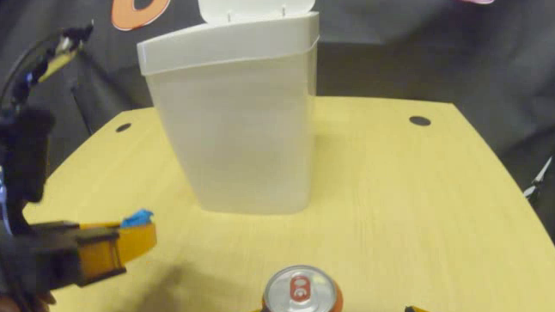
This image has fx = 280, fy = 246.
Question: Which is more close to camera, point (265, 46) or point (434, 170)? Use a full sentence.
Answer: Checking point (265, 46) against point (434, 170), the one with less depth is point (265, 46).

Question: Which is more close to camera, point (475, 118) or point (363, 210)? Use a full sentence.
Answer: Checking point (475, 118) against point (363, 210), the one with less depth is point (363, 210).

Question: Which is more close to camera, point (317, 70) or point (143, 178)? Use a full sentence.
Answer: Checking point (317, 70) against point (143, 178), the one with less depth is point (143, 178).

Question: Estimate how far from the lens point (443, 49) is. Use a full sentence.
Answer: The camera depth at point (443, 49) is 0.578 metres.

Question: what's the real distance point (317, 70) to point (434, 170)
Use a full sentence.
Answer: Measured in 3D, the distance from point (317, 70) to point (434, 170) is 0.449 metres.

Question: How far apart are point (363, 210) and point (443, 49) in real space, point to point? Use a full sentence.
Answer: A string stretched from point (363, 210) to point (443, 49) would measure 0.554 metres.

